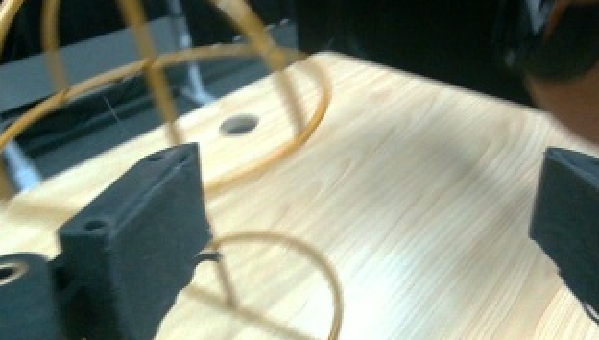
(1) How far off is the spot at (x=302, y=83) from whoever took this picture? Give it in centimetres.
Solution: 62.1
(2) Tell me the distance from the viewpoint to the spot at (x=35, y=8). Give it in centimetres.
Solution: 166.1
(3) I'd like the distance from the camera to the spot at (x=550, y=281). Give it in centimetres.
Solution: 31.0
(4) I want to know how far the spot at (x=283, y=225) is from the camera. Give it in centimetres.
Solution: 39.1
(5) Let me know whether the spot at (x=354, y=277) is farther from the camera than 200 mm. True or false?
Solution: True
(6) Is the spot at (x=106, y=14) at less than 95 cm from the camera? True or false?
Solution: False
